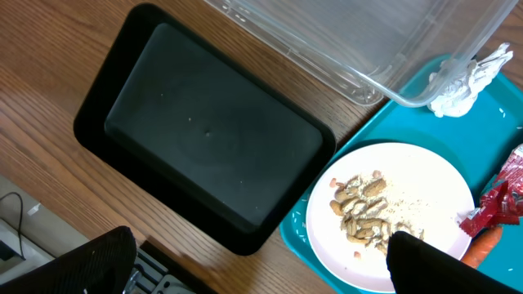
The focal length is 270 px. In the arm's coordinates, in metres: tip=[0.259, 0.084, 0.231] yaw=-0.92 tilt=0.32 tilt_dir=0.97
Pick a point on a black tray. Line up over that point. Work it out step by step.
Black tray: pixel (182, 121)
Spot straight below the gripper: (281, 146)
Gap right in the picture ≈ -0.125 m
Gap up in the picture ≈ 0.029 m
Picture right, in the arm's axes = (cos(yaw), sin(yaw)) = (cos(-0.92), sin(-0.92)) = (0.606, -0.796)
Picture up, in the arm's axes = (-sin(yaw), cos(yaw)) = (0.796, 0.606)
Move = gap right · picture right + gap up · picture up = -0.125 · (0.606, -0.796) + 0.029 · (0.796, 0.606) = (-0.053, 0.117) m
New position = tip + move = (0.259, 0.084) + (-0.053, 0.117) = (0.206, 0.201) m
Length of the move = √((-0.053)² + 0.117²) = 0.128 m
Lined up already (within 0.02 m)? 0.128 ≥ 0.02, so no
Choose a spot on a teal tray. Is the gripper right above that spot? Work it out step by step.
Teal tray: pixel (482, 135)
Spot straight below the gripper: (281, 146)
Gap right in the picture ≈ 0.226 m
Gap up in the picture ≈ 0.020 m
Picture right, in the arm's axes = (cos(yaw), sin(yaw)) = (cos(-0.92), sin(-0.92)) = (0.606, -0.796)
Picture up, in the arm's axes = (-sin(yaw), cos(yaw)) = (0.796, 0.606)
Move = gap right · picture right + gap up · picture up = 0.226 · (0.606, -0.796) + 0.020 · (0.796, 0.606) = (0.153, -0.168) m
New position = tip + move = (0.259, 0.084) + (0.153, -0.168) = (0.412, -0.084) m
Length of the move = √(0.153² + (-0.168)²) = 0.227 m
Lined up (within 0.02 m)? 0.227 ≥ 0.02, so no
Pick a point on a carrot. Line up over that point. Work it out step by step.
Carrot: pixel (485, 242)
Spot straight below the gripper: (281, 146)
Gap right in the picture ≈ 0.235 m
Gap up in the picture ≈ -0.100 m
Picture right, in the arm's axes = (cos(yaw), sin(yaw)) = (cos(-0.92), sin(-0.92)) = (0.606, -0.796)
Picture up, in the arm's axes = (-sin(yaw), cos(yaw)) = (0.796, 0.606)
Move = gap right · picture right + gap up · picture up = 0.235 · (0.606, -0.796) + (-0.100) · (0.796, 0.606) = (0.063, -0.248) m
New position = tip + move = (0.259, 0.084) + (0.063, -0.248) = (0.322, -0.164) m
Length of the move = √(0.063² + (-0.248)²) = 0.256 m
Lined up already (within 0.02 m)? 0.256 ≥ 0.02, so no
